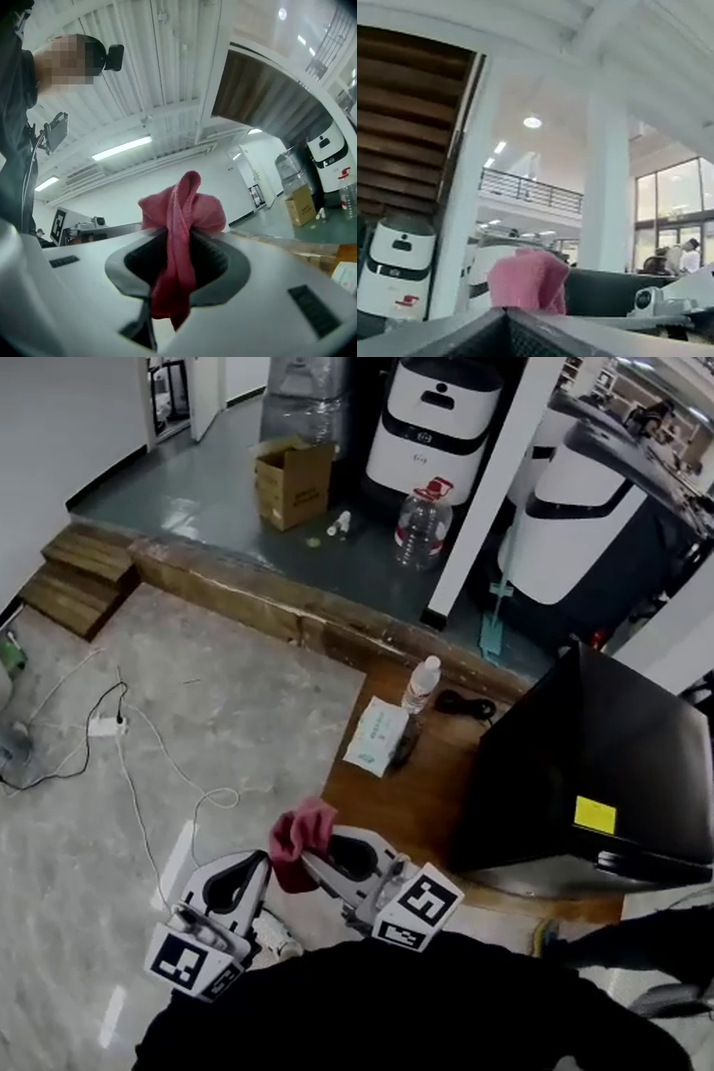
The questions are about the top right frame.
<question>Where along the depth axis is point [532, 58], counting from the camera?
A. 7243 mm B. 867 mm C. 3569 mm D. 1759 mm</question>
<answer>D</answer>
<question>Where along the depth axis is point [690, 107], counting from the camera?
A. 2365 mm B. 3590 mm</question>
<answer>A</answer>
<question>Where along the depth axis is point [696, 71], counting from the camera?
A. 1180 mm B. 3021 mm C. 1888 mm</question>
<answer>C</answer>
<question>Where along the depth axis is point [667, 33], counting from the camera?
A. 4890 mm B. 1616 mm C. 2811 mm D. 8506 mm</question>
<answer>B</answer>
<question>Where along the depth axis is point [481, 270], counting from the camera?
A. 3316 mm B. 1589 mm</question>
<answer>B</answer>
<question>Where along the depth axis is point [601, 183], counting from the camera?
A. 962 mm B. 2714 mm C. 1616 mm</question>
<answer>C</answer>
